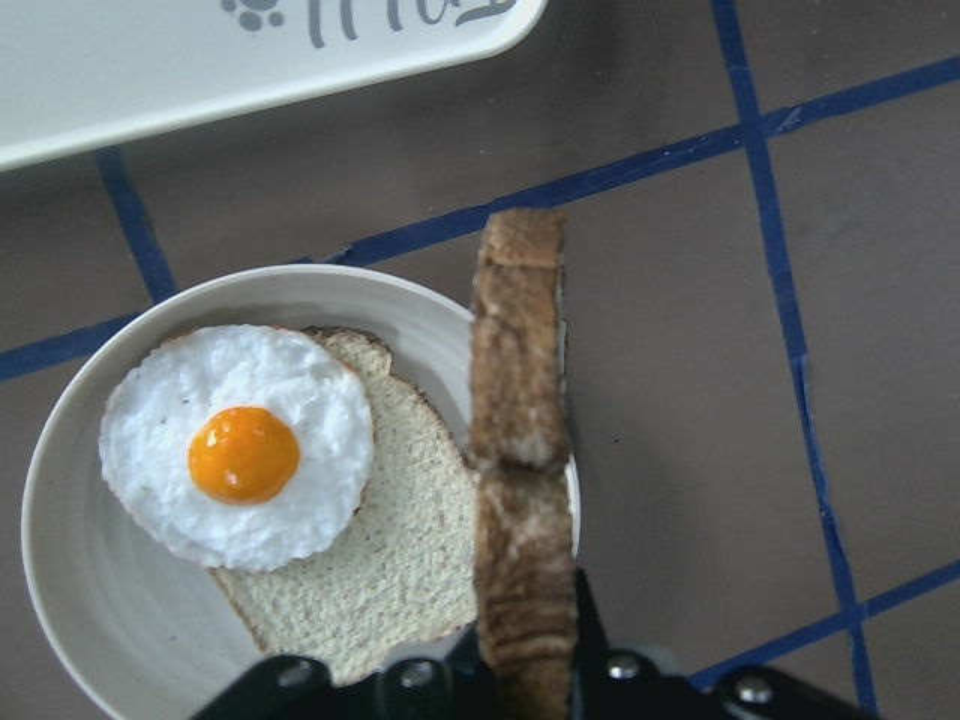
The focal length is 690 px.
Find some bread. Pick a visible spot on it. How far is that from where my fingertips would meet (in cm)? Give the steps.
Where the fingertips would meet: pixel (535, 616), depth ≈ 16.0 cm
Bread: pixel (521, 449), depth ≈ 11.4 cm
Forward = object depth - fingertip depth = 11.4 - 16.0 = -4.6 cm
Right of the fingertips ≈ -0.5 cm
Down from the fingertips ≈ -4.5 cm
Total distance = sqrt(forward^2 + right^2 + down^2) = sqrt((-4.6)^2 + (-0.5)^2 + (-4.5)^2) = 6.5 cm
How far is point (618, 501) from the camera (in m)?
0.306
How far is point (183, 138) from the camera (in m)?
0.250
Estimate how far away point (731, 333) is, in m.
0.304
